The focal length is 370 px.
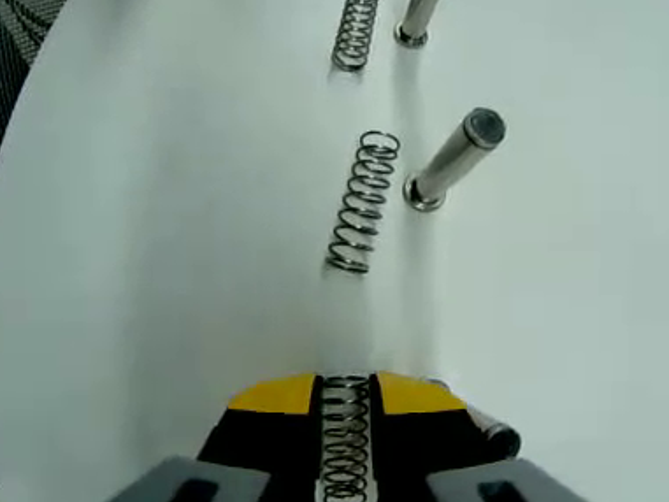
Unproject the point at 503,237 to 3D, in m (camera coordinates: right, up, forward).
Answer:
(0.070, 0.004, 0.143)

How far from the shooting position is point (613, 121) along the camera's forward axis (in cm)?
15.9

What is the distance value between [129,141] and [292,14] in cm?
9.8

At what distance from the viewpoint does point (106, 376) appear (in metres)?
0.123

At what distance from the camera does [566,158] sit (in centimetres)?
15.2

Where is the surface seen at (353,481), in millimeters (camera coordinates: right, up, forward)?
(6, -90, 123)

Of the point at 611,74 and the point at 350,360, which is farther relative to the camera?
the point at 611,74

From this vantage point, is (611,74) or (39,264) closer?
(39,264)

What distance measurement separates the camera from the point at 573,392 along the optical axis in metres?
0.135

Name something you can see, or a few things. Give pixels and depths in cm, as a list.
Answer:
- white table [181, 169]: 13.8 cm

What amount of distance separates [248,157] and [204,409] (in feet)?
0.326

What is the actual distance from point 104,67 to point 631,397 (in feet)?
1.040

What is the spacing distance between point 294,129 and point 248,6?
78 mm

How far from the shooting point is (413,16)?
137 millimetres

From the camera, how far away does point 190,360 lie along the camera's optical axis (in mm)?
127

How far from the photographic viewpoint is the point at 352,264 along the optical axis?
136 millimetres

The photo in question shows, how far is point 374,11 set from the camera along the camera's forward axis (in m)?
0.154
